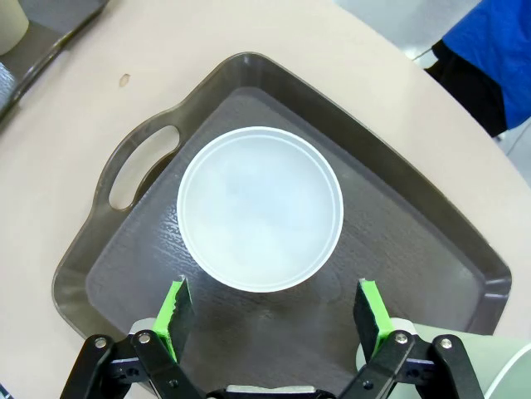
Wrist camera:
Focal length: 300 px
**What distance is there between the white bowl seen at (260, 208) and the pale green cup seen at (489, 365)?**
That's roughly 7.8 inches.

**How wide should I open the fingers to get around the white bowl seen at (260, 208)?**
4.5 inches, roughly.

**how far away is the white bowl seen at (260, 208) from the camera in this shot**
Estimated at 9.7 inches.

